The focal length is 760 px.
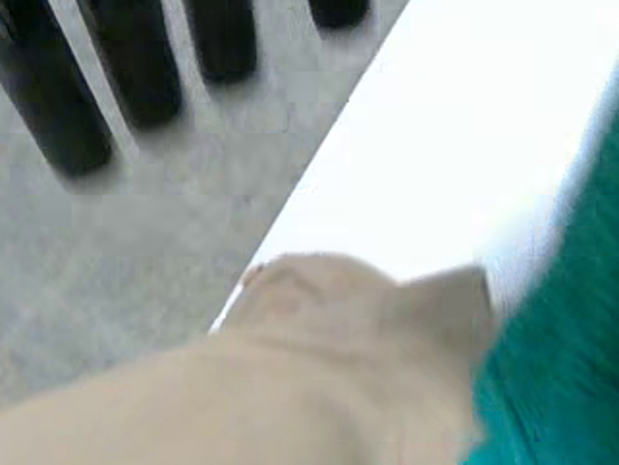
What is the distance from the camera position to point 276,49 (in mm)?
584

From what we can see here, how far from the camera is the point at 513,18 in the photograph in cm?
39.7

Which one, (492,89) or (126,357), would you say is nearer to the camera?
(492,89)

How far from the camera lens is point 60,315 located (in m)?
0.60

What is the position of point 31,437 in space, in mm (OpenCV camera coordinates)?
(-96, 71, 262)

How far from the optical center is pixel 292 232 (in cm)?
55.8

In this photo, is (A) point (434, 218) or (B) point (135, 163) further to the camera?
(B) point (135, 163)

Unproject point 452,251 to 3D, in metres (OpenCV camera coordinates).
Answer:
(0.063, 0.009, 0.329)

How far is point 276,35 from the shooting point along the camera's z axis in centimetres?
58.2

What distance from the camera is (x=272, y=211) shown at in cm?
61.3

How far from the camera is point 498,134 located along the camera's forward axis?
1.136ft

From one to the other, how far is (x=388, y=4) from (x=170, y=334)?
0.31 meters

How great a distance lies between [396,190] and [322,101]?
0.20 m

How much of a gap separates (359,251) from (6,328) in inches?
12.59

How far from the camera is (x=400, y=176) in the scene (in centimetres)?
42.7

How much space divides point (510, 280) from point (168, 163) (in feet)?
1.20

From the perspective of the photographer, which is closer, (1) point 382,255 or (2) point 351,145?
(1) point 382,255

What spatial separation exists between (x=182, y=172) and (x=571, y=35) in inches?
13.30

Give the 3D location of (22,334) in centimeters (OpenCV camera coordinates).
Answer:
(-22.4, 8.1, 59.8)

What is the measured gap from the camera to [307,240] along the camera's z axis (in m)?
0.52

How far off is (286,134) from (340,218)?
146 millimetres
